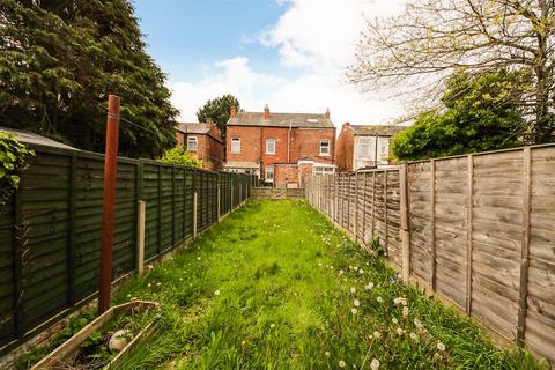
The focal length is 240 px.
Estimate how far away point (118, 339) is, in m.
2.213
